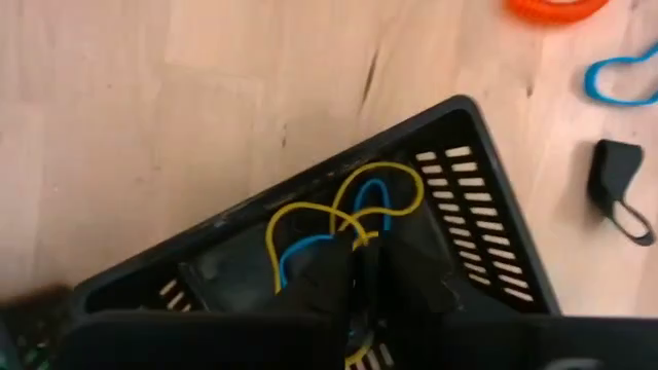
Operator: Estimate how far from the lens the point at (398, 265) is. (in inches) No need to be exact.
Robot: 3in
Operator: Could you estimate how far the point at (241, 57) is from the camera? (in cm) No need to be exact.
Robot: 16cm
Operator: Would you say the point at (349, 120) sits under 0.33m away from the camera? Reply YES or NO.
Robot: YES
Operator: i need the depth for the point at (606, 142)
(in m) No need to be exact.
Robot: 0.18m
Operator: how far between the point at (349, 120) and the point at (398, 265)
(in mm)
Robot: 102mm
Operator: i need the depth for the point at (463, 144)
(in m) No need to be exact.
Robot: 0.13m
